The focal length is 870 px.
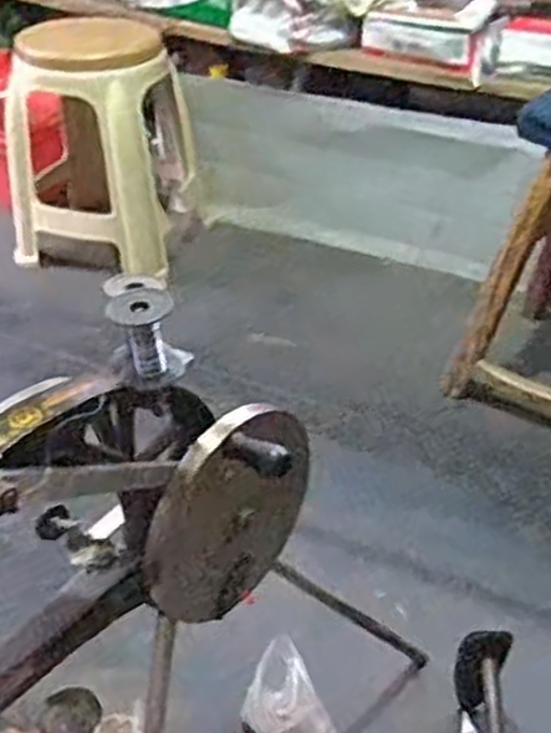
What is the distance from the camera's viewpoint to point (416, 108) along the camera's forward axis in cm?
162.5

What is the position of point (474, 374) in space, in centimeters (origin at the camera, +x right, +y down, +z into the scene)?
(32.7, 1.3, 139.5)

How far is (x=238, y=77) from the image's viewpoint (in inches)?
69.39

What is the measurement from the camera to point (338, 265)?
179.8 cm

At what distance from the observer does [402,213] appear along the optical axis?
5.782 feet

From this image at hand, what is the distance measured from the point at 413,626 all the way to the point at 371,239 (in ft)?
3.195

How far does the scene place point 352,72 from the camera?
64.35 inches

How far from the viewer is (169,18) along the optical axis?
1.725m

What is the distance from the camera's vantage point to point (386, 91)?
163.1 centimetres

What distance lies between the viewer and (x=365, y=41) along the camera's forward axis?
1584 mm

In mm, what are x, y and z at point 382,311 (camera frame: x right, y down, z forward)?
(228, -115, 1806)

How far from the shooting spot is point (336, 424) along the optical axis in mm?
1362

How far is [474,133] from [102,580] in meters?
1.240

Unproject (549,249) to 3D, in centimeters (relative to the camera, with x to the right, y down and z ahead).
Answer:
(47.8, -20.4, 148.2)
